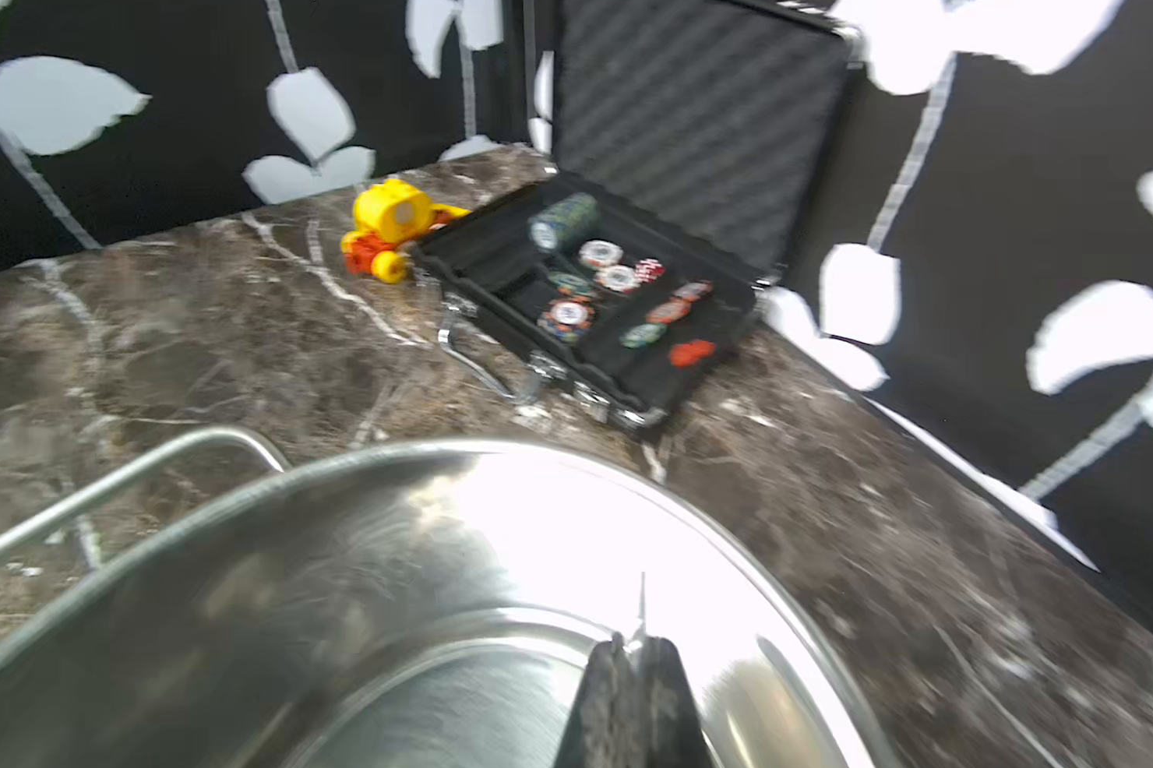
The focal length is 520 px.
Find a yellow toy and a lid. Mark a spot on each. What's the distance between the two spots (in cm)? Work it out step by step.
Yellow toy: at (396, 216), depth ≈ 49.6 cm
Lid: at (698, 76), depth ≈ 46.1 cm
Gap across the image ≈ 30.0 cm
Depth gap = 49.6 - 46.1 = 3.5 cm
Straight-line distance = √(gap across the image² + depth gap²) = √(30.0² + 3.5²) = 30.2 cm
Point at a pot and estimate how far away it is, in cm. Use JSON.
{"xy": [225, 625], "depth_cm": 18.2}
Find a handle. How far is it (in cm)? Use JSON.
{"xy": [548, 368], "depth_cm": 41.7}
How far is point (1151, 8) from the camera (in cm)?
27.9
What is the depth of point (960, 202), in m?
0.383
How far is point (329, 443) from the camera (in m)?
0.386
